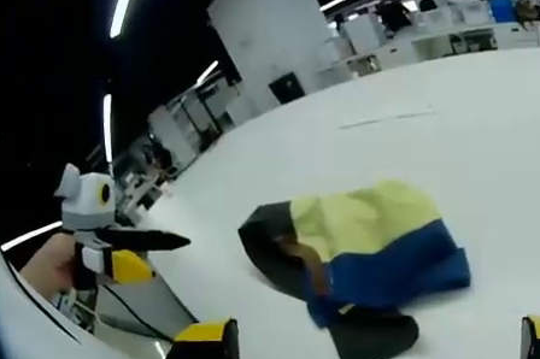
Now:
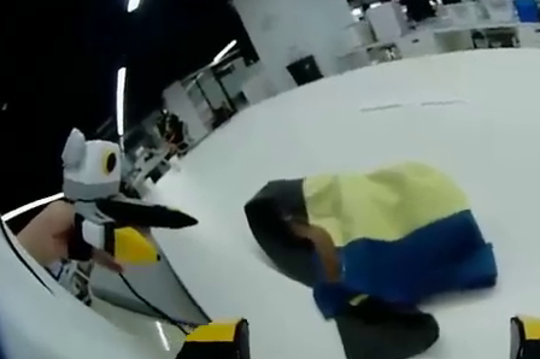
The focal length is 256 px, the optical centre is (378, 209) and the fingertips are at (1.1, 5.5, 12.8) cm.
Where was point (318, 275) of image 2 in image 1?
[309, 289]
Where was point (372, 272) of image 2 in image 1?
[357, 283]
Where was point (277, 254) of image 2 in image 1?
[271, 272]
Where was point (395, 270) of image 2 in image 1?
[377, 279]
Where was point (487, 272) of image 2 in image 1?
[461, 275]
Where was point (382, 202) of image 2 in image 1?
[362, 219]
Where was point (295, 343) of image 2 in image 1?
[294, 352]
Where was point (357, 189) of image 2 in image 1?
[338, 209]
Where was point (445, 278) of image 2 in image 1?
[422, 283]
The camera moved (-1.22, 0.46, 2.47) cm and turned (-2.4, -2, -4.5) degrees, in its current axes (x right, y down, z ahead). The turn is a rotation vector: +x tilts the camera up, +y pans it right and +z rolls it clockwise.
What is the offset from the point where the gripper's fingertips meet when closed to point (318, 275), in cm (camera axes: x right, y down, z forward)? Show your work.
In image 1: (309, 289)
Lens distortion: small
Corrected for the turn = (309, 289) rotated by (2.4, 2, 4.5) degrees = (314, 272)
Shift in x = 314 - 318 = -4 px, too small to triangulate
Depth ≈ 24.0 cm
Right of the camera ≈ -5.8 cm
Down from the camera ≈ 6.4 cm
Offset = (right, down, depth) - fingertips = (-5.8, 6.4, 24.0) - (1.1, 5.5, 12.8) = (-6.9, 0.9, 11.2) cm
If I closed now, would that point be between the fingertips? no
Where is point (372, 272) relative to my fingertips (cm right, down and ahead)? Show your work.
In image 1: (357, 283)
Lens distortion: too large to triangulate
Depth ≈ 21.4 cm
Right of the camera = (x - centre x) · depth / focal length = (372 - 378) · 21.4 / 256 = -0.5 cm
Down from the camera = (y - centre y) · depth / focal length = (272 - 209) · 21.4 / 256 = 5.3 cm
Offset = (right, down, depth) - fingertips = (-0.5, 5.3, 21.4) - (1.1, 5.5, 12.8) = (-1.6, -0.2, 8.6) cm
If I closed now, would that point be between the fingertips? no
